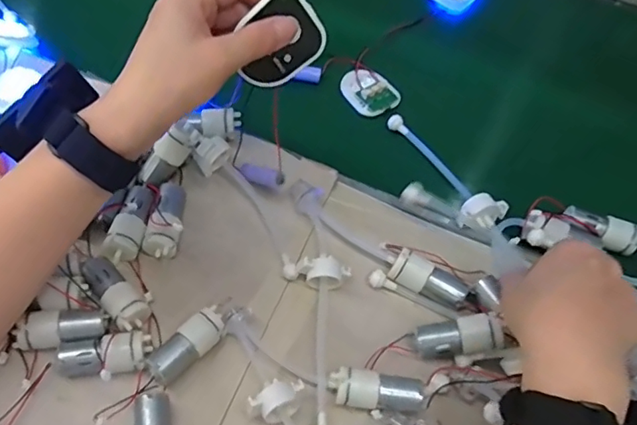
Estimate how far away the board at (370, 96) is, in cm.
51.7
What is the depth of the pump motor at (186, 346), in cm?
37.8
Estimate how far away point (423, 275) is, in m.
0.395
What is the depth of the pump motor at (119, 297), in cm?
39.2
